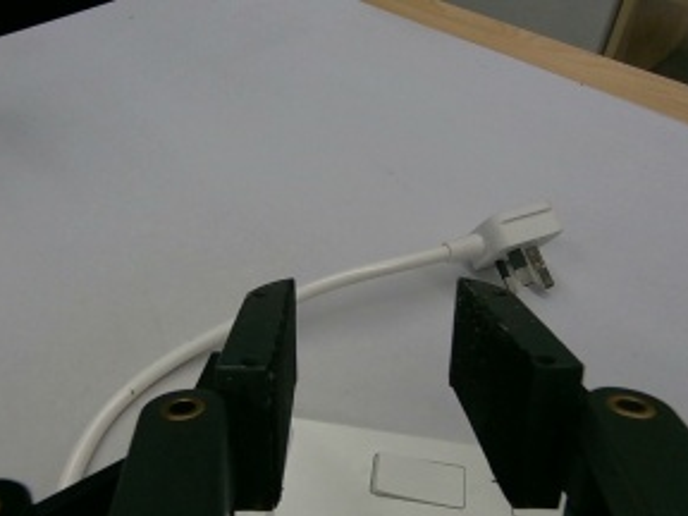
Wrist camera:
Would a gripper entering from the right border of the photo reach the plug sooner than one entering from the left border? yes
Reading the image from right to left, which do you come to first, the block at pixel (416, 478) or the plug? the plug
